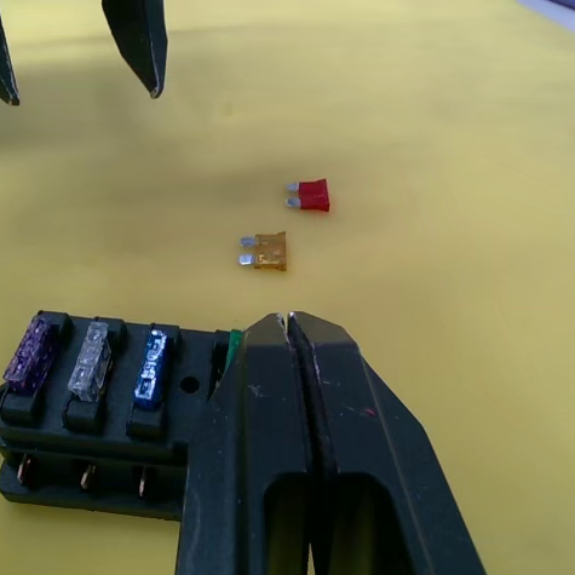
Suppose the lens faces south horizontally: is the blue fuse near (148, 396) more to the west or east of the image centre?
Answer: east
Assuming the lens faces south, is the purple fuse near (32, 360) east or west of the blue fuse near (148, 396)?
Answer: east
